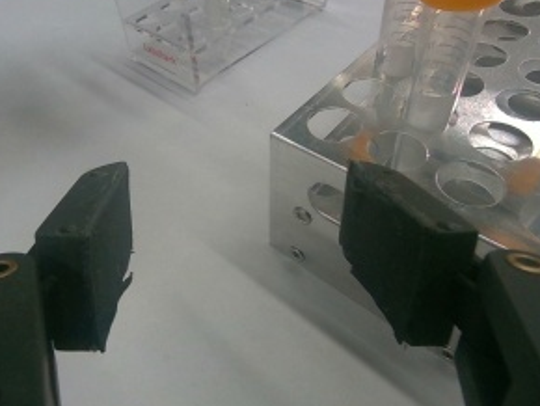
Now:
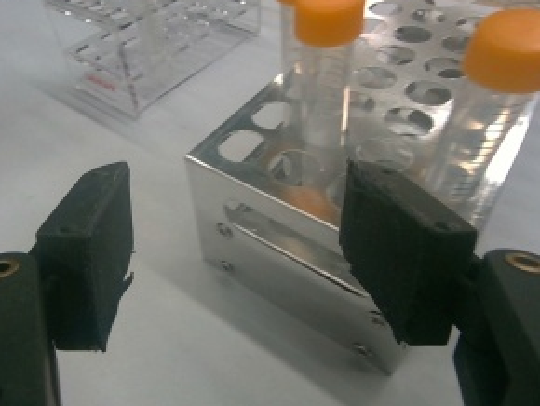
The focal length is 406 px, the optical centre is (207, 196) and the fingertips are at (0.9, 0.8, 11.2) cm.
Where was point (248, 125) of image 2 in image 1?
[338, 102]
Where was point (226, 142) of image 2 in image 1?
[314, 119]
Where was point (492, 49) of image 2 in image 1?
out of view
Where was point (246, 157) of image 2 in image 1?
[333, 137]
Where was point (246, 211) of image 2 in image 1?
[333, 195]
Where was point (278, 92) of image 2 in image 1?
[369, 67]
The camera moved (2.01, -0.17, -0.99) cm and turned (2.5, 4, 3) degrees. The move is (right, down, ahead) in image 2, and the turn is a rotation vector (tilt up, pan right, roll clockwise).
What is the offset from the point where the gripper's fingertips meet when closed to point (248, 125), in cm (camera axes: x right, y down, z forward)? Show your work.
Match in image 1: (338, 102)
Lens distortion: small
Without the rotation = (338, 102) rotated by (-2.5, -4, -3) degrees = (302, 116)
Disparity in x = 302 - 248 = 54 px
Pixels from centre = 302 - 207 = 95 px
Depth = (focal length · move right - pixels from centre · move ahead) / disparity = (406 · 2.01 - 95 · (-0.99)) / 54 = (816.06 - (-94.05)) / 54 = 910.11 / 54 = 16.9 cm
Right of the camera = (x - centre x) · depth / focal length = (248 - 207) · 16.9 / 406 = 1.7 cm
Down from the camera = (y - centre y) · depth / focal length = (125 - 196) · 16.9 / 406 = -3.0 cm
Offset = (right, down, depth) - fingertips = (1.7, -3.0, 16.9) - (0.9, 0.8, 11.2) = (0.8, -3.8, 5.7) cm
Between the fingers? no
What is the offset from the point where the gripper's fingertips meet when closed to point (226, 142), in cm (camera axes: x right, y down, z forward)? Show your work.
Match in image 1: (314, 119)
Lens distortion: small
Without the rotation = (314, 119) rotated by (-2.5, -4, -3) degrees = (280, 134)
Disparity in x = 280 - 226 = 54 px
Pixels from centre = 280 - 207 = 73 px
Depth = (focal length · move right - pixels from centre · move ahead) / disparity = (406 · 2.01 - 73 · (-0.99)) / 54 = (816.06 - (-72.27)) / 54 = 888.33 / 54 = 16.5 cm
Right of the camera = (x - centre x) · depth / focal length = (226 - 207) · 16.5 / 406 = 0.8 cm
Down from the camera = (y - centre y) · depth / focal length = (142 - 196) · 16.5 / 406 = -2.2 cm
Offset = (right, down, depth) - fingertips = (0.8, -2.2, 16.5) - (0.9, 0.8, 11.2) = (-0.1, -3.0, 5.3) cm
Between the fingers? no
